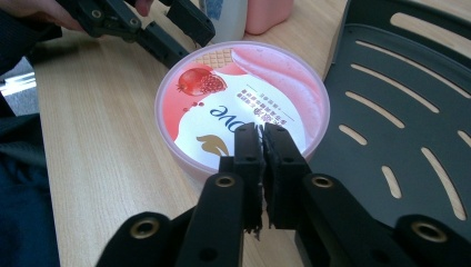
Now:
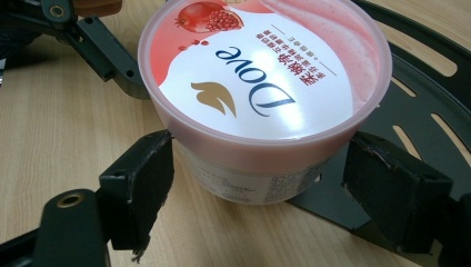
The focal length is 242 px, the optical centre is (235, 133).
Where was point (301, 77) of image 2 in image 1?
moved
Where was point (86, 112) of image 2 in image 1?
[143, 146]
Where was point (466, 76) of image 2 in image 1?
out of view
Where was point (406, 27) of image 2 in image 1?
[457, 26]
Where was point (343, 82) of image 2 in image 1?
moved
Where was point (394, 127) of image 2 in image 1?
[460, 132]
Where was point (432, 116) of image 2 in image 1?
out of view
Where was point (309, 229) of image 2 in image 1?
hidden
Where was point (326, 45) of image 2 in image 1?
moved
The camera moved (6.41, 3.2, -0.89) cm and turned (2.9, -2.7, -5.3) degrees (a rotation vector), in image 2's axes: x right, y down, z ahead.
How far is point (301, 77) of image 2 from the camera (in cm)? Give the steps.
Match in image 1: it moved, so can't triangulate
Depth by eye ≈ 7.4 cm
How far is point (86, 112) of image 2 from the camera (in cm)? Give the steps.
Match in image 1: (143, 146)
Lens distortion: small
Corrected for the turn = (143, 146) rotated by (-2.9, 2.7, 5.3) degrees = (154, 150)
Shift in x = 154 − 86 = 68 px
Pixels from centre = 154 − 235 = -81 px
Depth = (focal length × move right − pixels from centre × move ahead) ÷ shift = (242 × 6.41 − (-81) × (-0.89)) ÷ 68 = (1551.22 − 72.09) ÷ 68 = 1479.13 ÷ 68 = 21.8 cm
